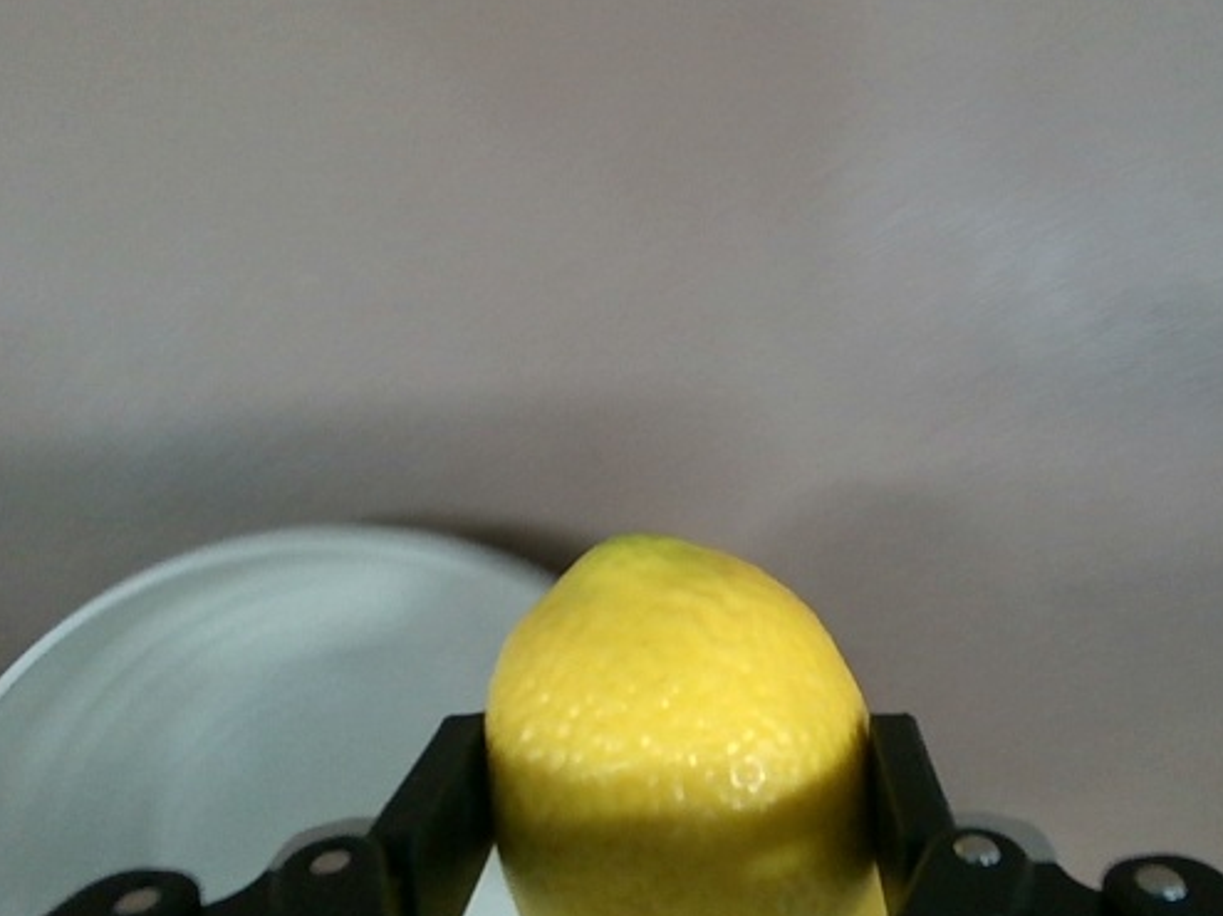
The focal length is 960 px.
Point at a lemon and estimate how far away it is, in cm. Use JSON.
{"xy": [679, 719], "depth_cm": 13.3}
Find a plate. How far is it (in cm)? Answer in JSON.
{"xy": [238, 699], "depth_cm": 22.5}
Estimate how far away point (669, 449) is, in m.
0.231
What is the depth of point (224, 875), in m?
0.227
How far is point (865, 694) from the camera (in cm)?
23.2
